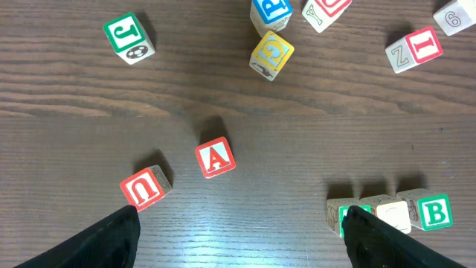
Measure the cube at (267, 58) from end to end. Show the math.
Physical size ≈ 3.9 cm
Opposite edges: (258, 72), (282, 38)
Size in pixels = √((282 - 258)² + (72 - 38)²) = 42 px
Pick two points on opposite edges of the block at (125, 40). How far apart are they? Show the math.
Physical size ≈ 3.1 cm
Opposite edges: (113, 47), (144, 31)
Size in pixels = √((144 - 113)² + (47 - 31)²) = 35 px
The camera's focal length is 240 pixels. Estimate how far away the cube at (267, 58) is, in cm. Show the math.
Depth = focal length · physical size / size in pixels = 240 · 3.9 / 42 = 22.3 cm
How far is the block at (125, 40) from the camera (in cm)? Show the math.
Depth = focal length · physical size / size in pixels = 240 · 3.1 / 35 = 21.3 cm
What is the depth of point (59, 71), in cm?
24.3
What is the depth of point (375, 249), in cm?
7.4
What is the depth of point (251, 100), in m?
0.251
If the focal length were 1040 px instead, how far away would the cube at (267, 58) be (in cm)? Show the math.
Depth = focal length · physical size / size in pixels = 1040 · 3.9 / 42 = 96.6 cm
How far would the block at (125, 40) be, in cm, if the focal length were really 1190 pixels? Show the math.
Depth = focal length · physical size / size in pixels = 1190 · 3.1 / 35 = 105.4 cm
